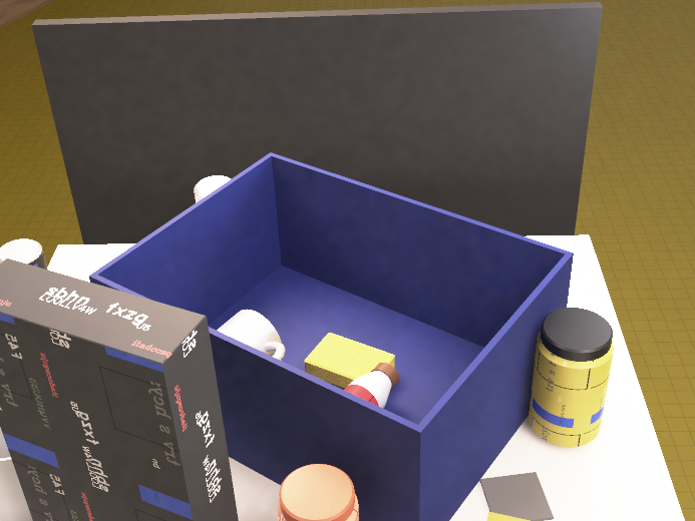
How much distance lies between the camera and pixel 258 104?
133.2 centimetres

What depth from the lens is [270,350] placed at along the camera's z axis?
105.5cm

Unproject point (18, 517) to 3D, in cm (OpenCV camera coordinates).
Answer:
(-32.3, 25.2, 93.2)

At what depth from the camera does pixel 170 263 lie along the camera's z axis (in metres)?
1.072

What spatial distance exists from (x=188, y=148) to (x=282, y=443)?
0.591 metres

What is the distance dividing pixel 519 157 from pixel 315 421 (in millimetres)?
649

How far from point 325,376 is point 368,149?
42.5cm

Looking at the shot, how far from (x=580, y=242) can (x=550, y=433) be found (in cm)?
37.9

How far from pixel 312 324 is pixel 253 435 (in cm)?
24.3

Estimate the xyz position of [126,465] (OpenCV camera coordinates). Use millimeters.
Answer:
(-178, 165, 766)

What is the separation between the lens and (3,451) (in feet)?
3.231

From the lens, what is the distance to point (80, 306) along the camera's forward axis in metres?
0.725

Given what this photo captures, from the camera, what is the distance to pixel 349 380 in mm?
1048

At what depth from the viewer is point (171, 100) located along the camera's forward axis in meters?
1.330

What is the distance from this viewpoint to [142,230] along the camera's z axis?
1.462 meters

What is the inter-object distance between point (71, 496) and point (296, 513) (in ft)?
0.679

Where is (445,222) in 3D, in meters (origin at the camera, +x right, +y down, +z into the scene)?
(0.109, -0.042, 1.054)

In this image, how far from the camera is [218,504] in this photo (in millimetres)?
804
